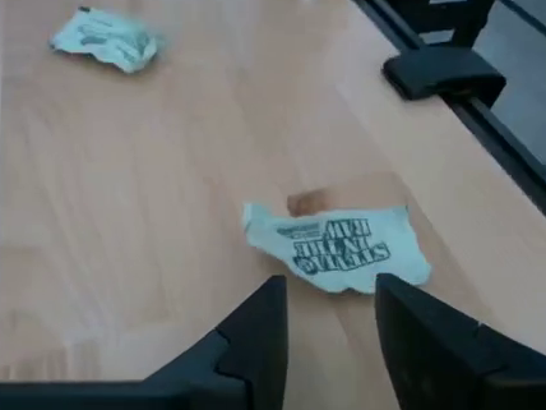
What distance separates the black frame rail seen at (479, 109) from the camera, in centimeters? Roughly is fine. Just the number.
18
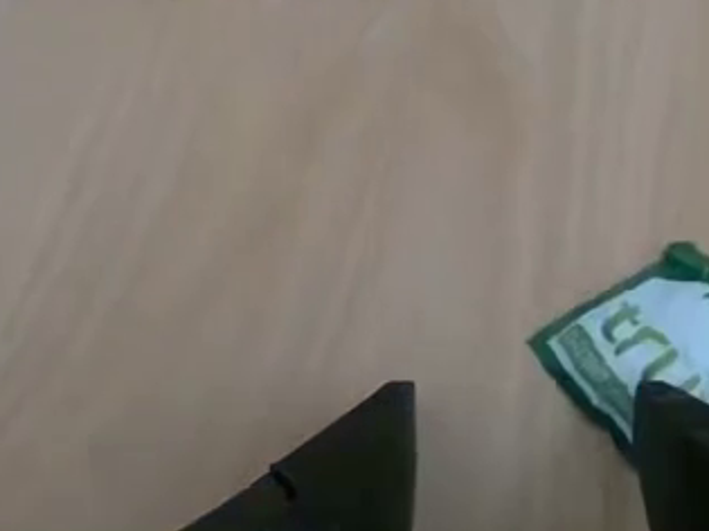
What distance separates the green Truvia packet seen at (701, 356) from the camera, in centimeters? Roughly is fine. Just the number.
11
